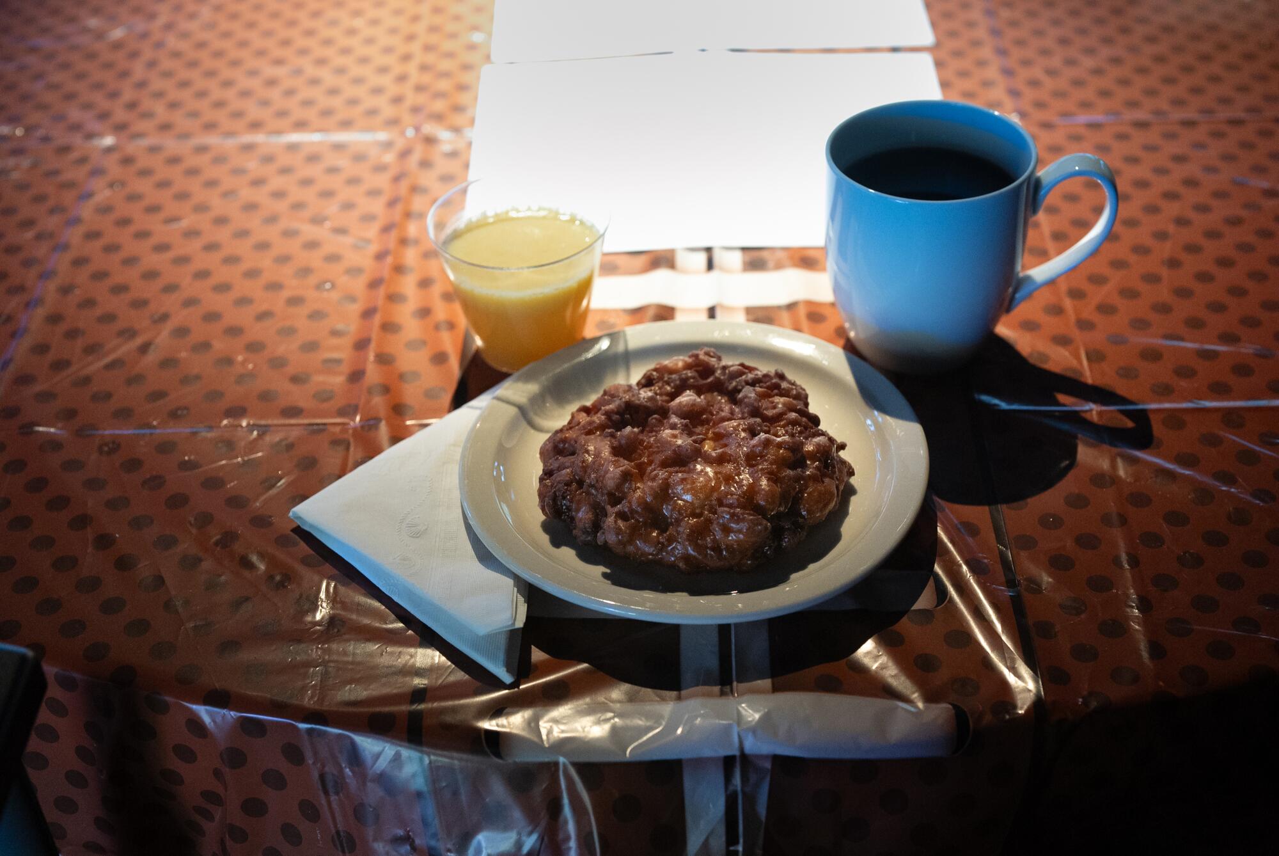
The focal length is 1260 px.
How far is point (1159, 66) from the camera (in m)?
0.747
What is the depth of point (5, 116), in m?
0.747
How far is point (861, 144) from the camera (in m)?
0.553
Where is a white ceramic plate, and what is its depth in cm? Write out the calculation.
Location: (660, 586)
Edges: (460, 478), (925, 471)
Span in pixels = √((925 - 460)² + (478 - 471)²) = 465 px
Actual span ≈ 17.7 cm
Distance = focal length × actual span / span in pixels = 1260 × 17.7 / 465 = 48.0 cm
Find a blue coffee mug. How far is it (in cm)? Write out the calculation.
Location: (946, 242)
Edges: (852, 339), (1026, 134)
Span in pixels = √((1026 - 852)² + (339 - 134)²) = 269 px
Actual span ≈ 11.2 cm
Distance = focal length × actual span / span in pixels = 1260 × 11.2 / 269 = 52.5 cm
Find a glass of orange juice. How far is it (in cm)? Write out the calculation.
Location: (518, 266)
Edges: (477, 179), (559, 348)
Span in pixels = √((559 - 477)² + (348 - 179)²) = 188 px
Actual span ≈ 8.5 cm
Distance = focal length × actual span / span in pixels = 1260 × 8.5 / 188 = 57.0 cm
